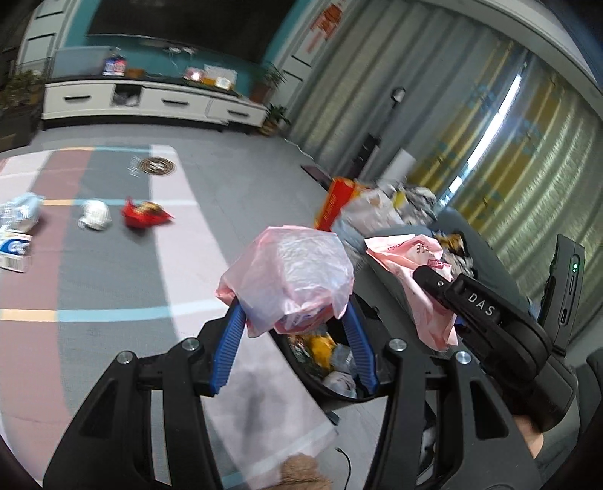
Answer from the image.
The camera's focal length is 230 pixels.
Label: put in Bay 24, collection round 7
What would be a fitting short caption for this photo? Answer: Grippers holding a pink plastic bag
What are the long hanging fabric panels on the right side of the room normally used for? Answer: They are used to cover windows and block light.
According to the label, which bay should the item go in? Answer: Bay 24
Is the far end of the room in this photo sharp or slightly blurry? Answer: Slightly blurry
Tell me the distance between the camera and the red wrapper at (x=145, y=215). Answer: 27.7 cm.
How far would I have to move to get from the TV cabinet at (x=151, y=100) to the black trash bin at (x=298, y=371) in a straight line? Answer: 192.3 cm.
